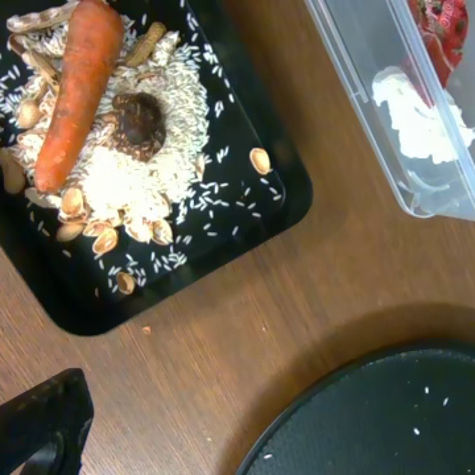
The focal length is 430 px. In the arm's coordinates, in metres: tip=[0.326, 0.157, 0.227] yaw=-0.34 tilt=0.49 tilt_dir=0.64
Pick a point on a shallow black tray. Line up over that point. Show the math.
Shallow black tray: pixel (248, 217)
Where the gripper would land: (214, 269)
Gap right in the image ≈ 0.026 m
Gap up in the image ≈ 0.037 m
Image right, in the arm's axes = (cos(yaw), sin(yaw)) = (cos(-0.34), sin(-0.34)) = (0.943, -0.333)
Image up, in the arm's axes = (-sin(yaw), cos(yaw)) = (0.333, 0.943)
Move = gap right · image right + gap up · image up = 0.026 · (0.943, -0.333) + 0.037 · (0.333, 0.943) = (0.037, 0.026) m
Goal = tip + move = (0.326, 0.157) + (0.037, 0.026) = (0.363, 0.183) m
Length of the move = √(0.037² + 0.026²) = 0.045 m
Already lined up (within 0.02 m)? 0.045 ≥ 0.02, so no
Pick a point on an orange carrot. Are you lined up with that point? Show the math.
Orange carrot: pixel (77, 86)
Where the gripper would land: (214, 269)
Gap right in the image ≈ -0.084 m
Gap up in the image ≈ 0.117 m
Image right, in the arm's axes = (cos(yaw), sin(yaw)) = (cos(-0.34), sin(-0.34)) = (0.943, -0.333)
Image up, in the arm's axes = (-sin(yaw), cos(yaw)) = (0.333, 0.943)
Move = gap right · image right + gap up · image up = -0.084 · (0.943, -0.333) + 0.117 · (0.333, 0.943) = (-0.040, 0.138) m
Goal = tip + move = (0.326, 0.157) + (-0.040, 0.138) = (0.286, 0.295) m
Length of the move = √((-0.040)² + 0.138²) = 0.144 m
Lined up (within 0.02 m)? 0.144 ≥ 0.02, so no
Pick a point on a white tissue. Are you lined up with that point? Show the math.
White tissue: pixel (420, 118)
Where the gripper would land: (214, 269)
Gap right in the image ≈ 0.156 m
Gap up in the image ≈ 0.114 m
Image right, in the arm's axes = (cos(yaw), sin(yaw)) = (cos(-0.34), sin(-0.34)) = (0.943, -0.333)
Image up, in the arm's axes = (-sin(yaw), cos(yaw)) = (0.333, 0.943)
Move = gap right · image right + gap up · image up = 0.156 · (0.943, -0.333) + 0.114 · (0.333, 0.943) = (0.185, 0.056) m
Goal = tip + move = (0.326, 0.157) + (0.185, 0.056) = (0.511, 0.213) m
Length of the move = √(0.185² + 0.056²) = 0.193 m
Lined up (within 0.02 m)? 0.193 ≥ 0.02, so no
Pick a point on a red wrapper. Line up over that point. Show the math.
Red wrapper: pixel (443, 24)
Where the gripper would land: (214, 269)
Gap right in the image ≈ 0.173 m
Gap up in the image ≈ 0.186 m
Image right, in the arm's axes = (cos(yaw), sin(yaw)) = (cos(-0.34), sin(-0.34)) = (0.943, -0.333)
Image up, in the arm's axes = (-sin(yaw), cos(yaw)) = (0.333, 0.943)
Move = gap right · image right + gap up · image up = 0.173 · (0.943, -0.333) + 0.186 · (0.333, 0.943) = (0.225, 0.118) m
Goal = tip + move = (0.326, 0.157) + (0.225, 0.118) = (0.551, 0.275) m
Length of the move = √(0.225² + 0.118²) = 0.254 m
Already lined up (within 0.02 m)? 0.254 ≥ 0.02, so no
